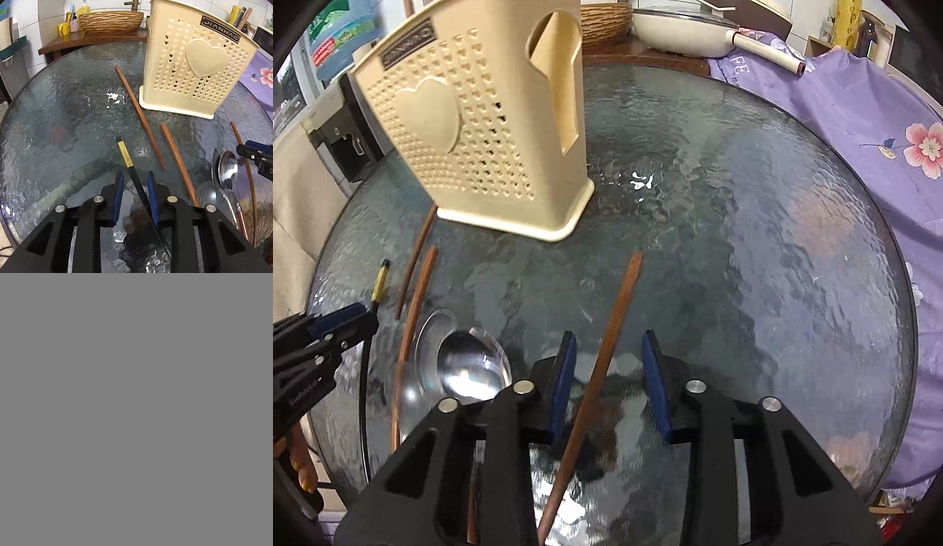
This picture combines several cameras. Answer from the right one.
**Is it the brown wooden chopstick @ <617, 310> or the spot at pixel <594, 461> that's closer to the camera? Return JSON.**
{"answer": "spot at pixel <594, 461>"}

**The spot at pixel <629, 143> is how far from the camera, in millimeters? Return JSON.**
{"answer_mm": 230}

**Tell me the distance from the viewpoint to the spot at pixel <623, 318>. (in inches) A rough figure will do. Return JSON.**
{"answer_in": 6}

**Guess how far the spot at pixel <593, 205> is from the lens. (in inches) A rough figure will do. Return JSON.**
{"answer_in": 7}

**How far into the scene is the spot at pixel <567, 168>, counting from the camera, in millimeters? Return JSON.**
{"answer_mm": 145}

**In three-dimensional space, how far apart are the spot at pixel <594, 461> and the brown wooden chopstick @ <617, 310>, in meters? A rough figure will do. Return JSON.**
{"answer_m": 0.08}

